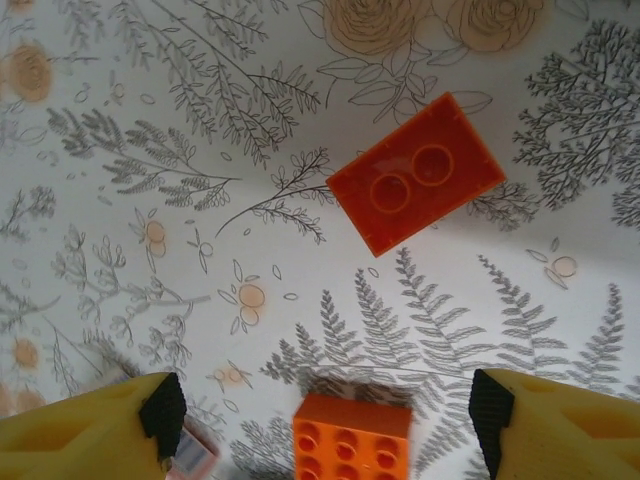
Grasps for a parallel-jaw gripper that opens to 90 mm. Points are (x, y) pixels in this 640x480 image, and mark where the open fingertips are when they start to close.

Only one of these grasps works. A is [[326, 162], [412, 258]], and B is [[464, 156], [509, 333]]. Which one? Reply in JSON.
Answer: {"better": "A", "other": "finger_hits_object"}

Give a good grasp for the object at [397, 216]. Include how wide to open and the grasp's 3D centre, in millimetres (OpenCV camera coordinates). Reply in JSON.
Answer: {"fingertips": [[374, 114], [456, 241]], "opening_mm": 54, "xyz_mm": [33, -22, 140]}

